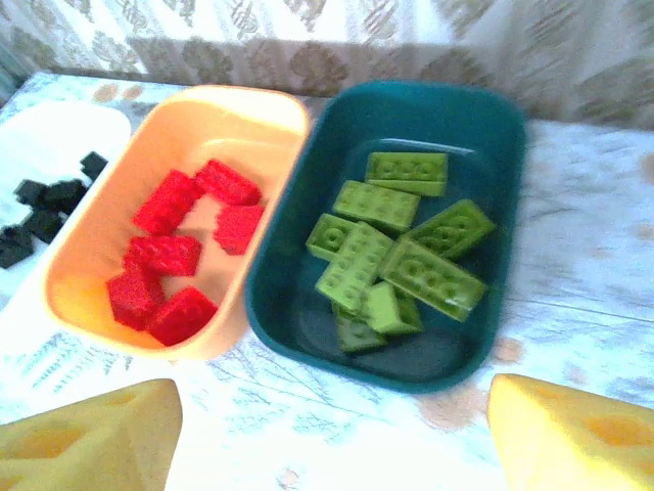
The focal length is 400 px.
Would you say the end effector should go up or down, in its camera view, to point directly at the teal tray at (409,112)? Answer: Go up.
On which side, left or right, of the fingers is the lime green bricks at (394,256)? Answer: Right, judging by the image.
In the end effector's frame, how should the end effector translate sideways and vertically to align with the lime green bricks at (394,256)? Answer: The gripper should go 4.7cm to the right and 5.6cm down.
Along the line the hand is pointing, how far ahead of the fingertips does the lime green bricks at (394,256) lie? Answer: Roughly 18.6cm ahead of the tips.
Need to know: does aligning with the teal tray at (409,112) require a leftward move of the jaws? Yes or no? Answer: No
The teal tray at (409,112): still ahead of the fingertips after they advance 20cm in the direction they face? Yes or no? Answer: Yes
